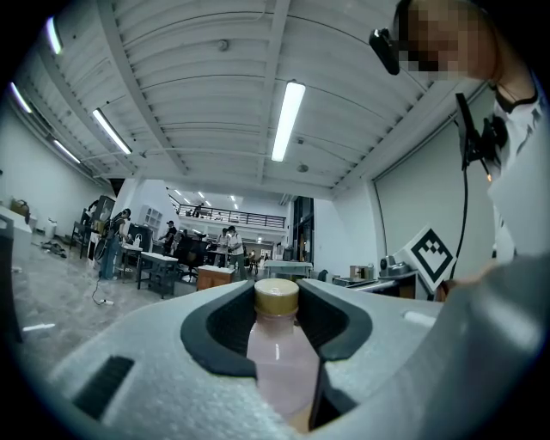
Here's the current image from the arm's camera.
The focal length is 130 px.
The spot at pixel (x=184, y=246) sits 2.89 m from the camera.
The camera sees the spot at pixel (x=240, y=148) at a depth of 2.12 m.
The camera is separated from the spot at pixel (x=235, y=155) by 2.31 m.
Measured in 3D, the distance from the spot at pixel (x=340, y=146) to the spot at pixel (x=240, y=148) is 1.73 m.
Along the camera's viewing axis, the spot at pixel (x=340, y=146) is 1.88 m out.
